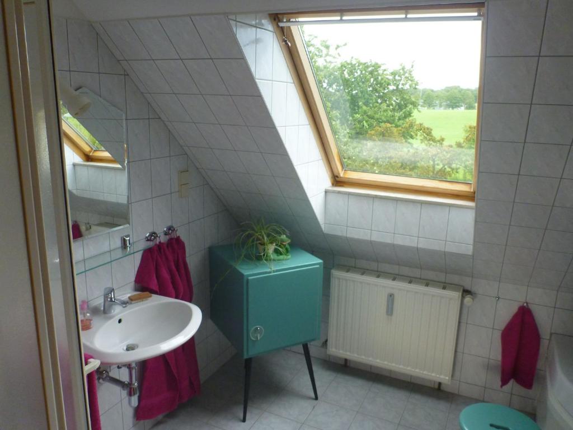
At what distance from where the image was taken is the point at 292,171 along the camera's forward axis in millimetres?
2344

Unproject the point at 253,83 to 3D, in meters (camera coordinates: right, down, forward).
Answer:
(-0.13, -0.53, 1.86)

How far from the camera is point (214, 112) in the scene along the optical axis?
212cm

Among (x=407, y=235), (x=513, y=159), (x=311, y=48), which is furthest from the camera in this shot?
(x=407, y=235)

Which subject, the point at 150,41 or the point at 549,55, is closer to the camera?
the point at 549,55

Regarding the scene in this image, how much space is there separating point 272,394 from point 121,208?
1.49m

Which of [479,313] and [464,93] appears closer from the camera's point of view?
[464,93]

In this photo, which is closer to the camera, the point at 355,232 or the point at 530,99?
the point at 530,99

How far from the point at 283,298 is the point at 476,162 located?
123 centimetres

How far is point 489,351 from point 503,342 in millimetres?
143

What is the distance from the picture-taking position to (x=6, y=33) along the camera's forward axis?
1.41 ft

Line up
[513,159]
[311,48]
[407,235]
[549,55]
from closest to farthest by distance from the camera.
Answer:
1. [549,55]
2. [513,159]
3. [311,48]
4. [407,235]

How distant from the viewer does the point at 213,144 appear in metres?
2.38

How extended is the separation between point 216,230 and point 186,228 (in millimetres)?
319

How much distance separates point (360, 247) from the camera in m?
2.84

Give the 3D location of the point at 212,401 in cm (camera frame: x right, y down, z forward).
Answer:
(-44, 112, 279)

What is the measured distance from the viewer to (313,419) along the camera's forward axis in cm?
263

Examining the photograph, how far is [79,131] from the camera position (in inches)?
75.2

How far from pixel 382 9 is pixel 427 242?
125cm

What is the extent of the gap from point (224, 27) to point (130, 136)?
31.1 inches

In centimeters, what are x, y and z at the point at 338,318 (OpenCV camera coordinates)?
(34, 68, 302)

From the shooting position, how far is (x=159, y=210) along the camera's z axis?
7.93 ft

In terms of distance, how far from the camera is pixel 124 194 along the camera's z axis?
2.18m
